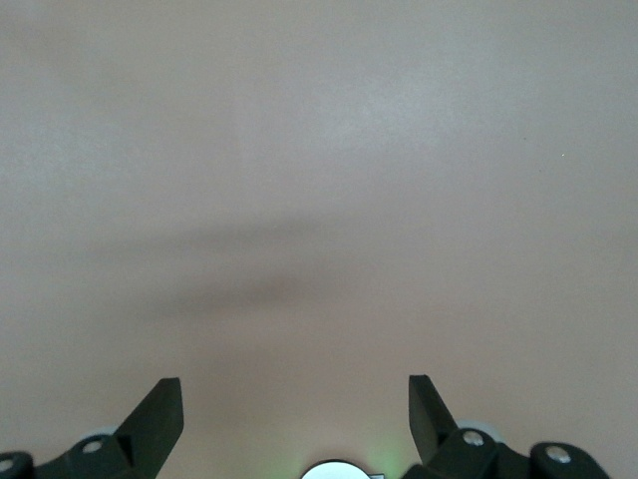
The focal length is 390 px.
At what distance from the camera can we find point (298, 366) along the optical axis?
68.4 cm

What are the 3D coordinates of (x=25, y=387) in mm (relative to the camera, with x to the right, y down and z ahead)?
(-549, 272, 709)

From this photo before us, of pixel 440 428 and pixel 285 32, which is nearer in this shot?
pixel 440 428

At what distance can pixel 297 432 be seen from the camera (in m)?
0.713

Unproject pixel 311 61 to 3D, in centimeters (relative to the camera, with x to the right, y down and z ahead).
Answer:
(-1.5, -27.0, 57.8)

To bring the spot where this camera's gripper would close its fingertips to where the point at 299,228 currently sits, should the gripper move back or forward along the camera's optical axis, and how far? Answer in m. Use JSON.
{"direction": "forward", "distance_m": 0.468}

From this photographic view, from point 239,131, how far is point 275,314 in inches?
12.15

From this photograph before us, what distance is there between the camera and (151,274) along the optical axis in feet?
2.151

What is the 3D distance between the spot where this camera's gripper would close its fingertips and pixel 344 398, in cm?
57.9

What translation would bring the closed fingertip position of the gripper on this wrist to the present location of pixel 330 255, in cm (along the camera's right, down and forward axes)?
(2.6, -3.5, 47.6)

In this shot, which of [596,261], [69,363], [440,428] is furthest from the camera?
[69,363]

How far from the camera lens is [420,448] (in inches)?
5.28

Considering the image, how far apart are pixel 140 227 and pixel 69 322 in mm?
227

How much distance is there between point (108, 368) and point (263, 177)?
453 mm

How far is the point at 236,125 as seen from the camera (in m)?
0.600

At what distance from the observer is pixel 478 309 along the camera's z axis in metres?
0.652

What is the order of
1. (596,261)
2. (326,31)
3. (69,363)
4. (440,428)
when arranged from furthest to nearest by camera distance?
(69,363) → (596,261) → (326,31) → (440,428)

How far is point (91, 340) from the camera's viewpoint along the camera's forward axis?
684mm

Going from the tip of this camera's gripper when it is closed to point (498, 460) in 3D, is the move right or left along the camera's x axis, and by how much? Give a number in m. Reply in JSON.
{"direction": "right", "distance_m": 0.057}

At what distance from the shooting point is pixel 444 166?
1.983ft

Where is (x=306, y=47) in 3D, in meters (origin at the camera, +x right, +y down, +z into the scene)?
(-0.022, -0.289, 0.573)

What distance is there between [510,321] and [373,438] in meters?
0.327

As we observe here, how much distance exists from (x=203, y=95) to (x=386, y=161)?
0.985ft

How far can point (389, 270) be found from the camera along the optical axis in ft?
2.108

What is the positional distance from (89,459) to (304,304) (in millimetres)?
565

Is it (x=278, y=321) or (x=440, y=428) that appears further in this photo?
(x=278, y=321)

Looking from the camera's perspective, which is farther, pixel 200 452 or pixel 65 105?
pixel 200 452
